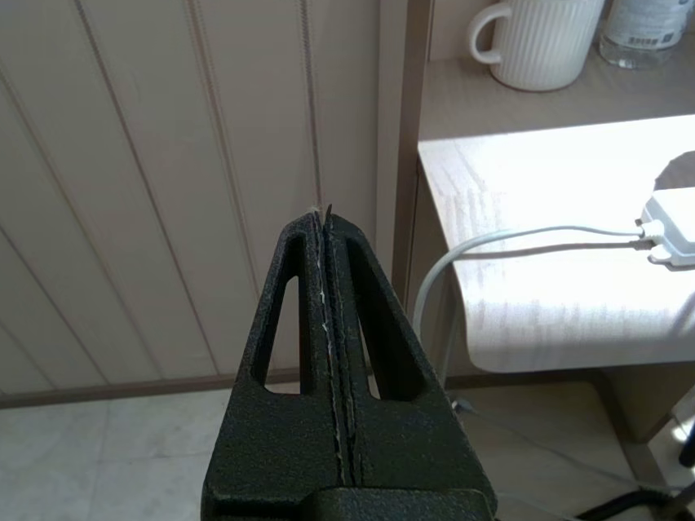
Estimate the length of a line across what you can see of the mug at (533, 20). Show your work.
Real size ≈ 10.9 cm
Edge pixels: (489, 6), (591, 40)
Size in the image = √((591 − 489)² + (40 − 6)²) = 108 px
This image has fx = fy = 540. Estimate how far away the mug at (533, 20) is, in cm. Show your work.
Distance = focal length × real size ÷ size in the image = 540 × 10.9 ÷ 108 = 54.5 cm
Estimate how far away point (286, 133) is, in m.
0.781
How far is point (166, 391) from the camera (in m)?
1.292
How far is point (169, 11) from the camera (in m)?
0.645
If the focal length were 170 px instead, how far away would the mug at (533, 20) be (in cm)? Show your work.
Distance = focal length × real size ÷ size in the image = 170 × 10.9 ÷ 108 = 17.2 cm
